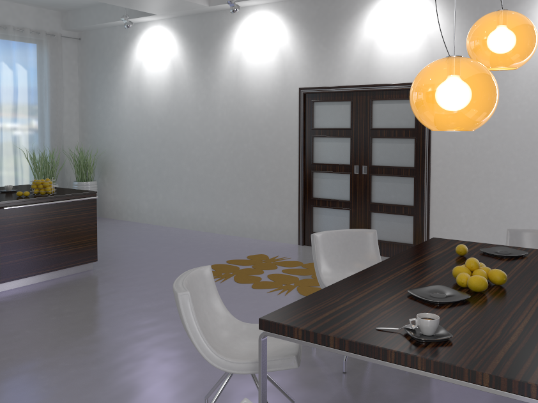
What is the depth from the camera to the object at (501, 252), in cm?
341.8
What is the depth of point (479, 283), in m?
2.577
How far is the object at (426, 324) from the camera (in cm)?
205.6
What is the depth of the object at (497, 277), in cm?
273.1
